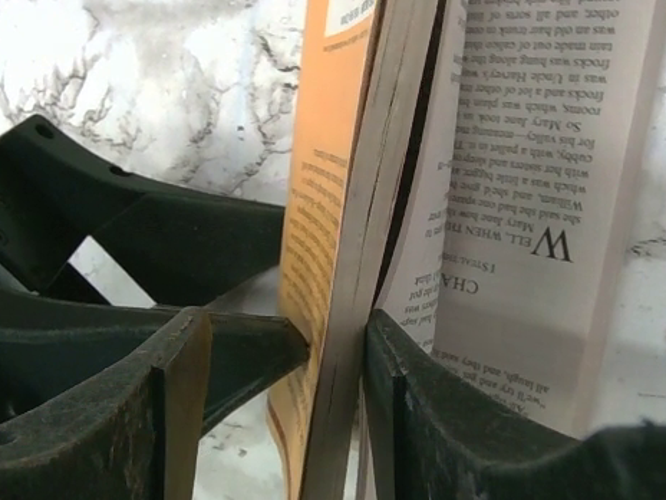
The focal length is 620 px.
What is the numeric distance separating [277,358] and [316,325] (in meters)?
0.02

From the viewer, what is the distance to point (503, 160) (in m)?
0.19

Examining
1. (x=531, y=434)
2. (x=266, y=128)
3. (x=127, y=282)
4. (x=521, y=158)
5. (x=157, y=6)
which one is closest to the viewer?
(x=531, y=434)

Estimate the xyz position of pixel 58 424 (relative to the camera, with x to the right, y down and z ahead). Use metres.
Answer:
(-0.035, 0.022, 0.078)

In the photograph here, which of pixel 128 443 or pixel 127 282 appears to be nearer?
pixel 128 443

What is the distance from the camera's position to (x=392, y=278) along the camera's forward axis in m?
0.15

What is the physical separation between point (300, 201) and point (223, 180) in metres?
0.10

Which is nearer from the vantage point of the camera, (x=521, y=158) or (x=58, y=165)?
(x=521, y=158)

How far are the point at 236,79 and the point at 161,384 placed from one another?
186 millimetres

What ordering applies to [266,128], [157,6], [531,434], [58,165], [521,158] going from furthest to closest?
[157,6] > [266,128] > [58,165] > [521,158] > [531,434]

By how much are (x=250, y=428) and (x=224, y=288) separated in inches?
2.65

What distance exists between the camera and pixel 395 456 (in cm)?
9.6

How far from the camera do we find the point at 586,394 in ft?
0.60

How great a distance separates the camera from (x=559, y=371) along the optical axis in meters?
0.18

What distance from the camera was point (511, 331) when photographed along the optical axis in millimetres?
191

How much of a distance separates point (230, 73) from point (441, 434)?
21.7 cm

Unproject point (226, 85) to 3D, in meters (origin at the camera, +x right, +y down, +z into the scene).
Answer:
(-0.046, -0.070, 0.262)

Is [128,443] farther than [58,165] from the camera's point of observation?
No

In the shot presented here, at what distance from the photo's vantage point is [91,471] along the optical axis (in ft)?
0.22

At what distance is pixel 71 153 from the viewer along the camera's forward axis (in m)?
0.23

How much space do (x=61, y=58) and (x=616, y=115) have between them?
0.29 metres

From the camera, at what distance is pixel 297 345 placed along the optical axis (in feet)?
0.57

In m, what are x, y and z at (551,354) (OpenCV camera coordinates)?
(0.064, 0.030, 0.185)
